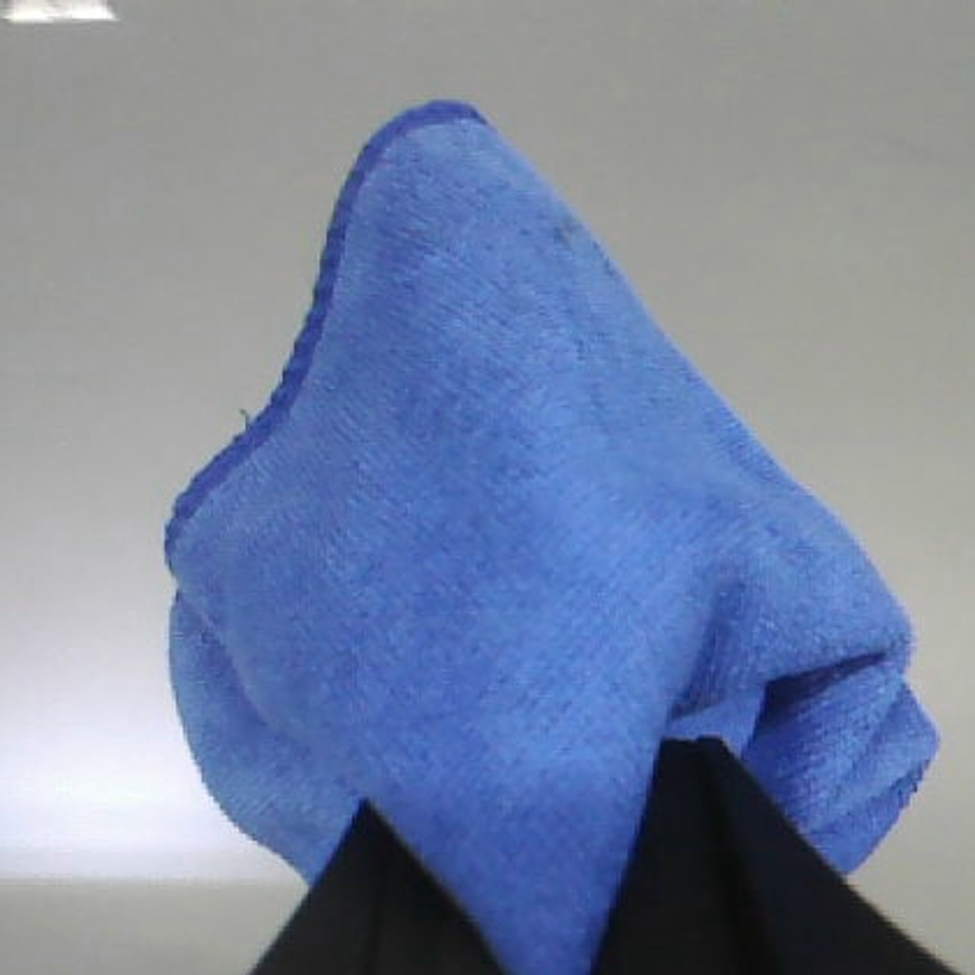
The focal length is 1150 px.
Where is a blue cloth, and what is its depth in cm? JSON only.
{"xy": [494, 556], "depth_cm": 10.9}
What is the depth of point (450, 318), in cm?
11.8
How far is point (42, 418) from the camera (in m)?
1.103
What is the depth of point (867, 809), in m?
0.137
